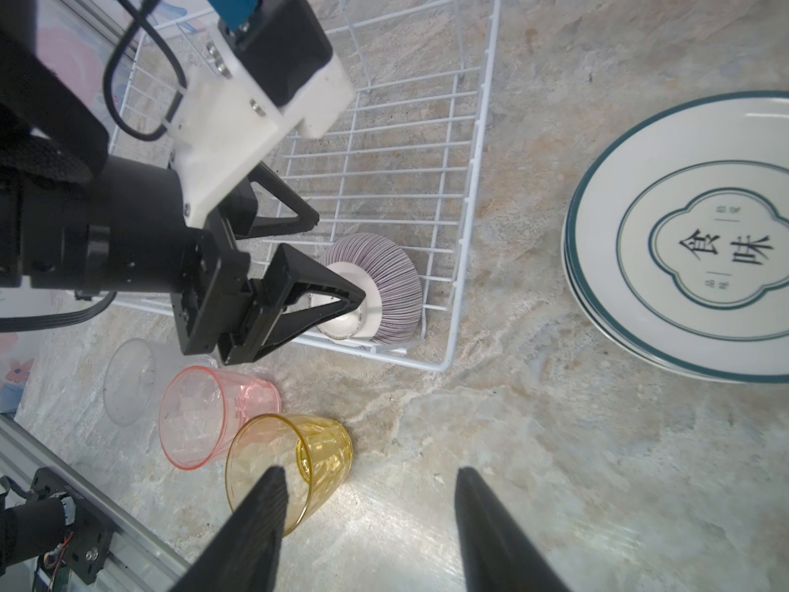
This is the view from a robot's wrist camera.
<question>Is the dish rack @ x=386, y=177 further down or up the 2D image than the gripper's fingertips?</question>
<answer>up</answer>
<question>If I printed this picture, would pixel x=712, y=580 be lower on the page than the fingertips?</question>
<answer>yes</answer>
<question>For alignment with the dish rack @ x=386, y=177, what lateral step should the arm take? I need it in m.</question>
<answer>0.023 meters right</answer>
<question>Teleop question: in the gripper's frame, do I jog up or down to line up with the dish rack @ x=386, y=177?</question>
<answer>up</answer>
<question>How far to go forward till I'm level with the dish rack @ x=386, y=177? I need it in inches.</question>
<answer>12.9 inches</answer>
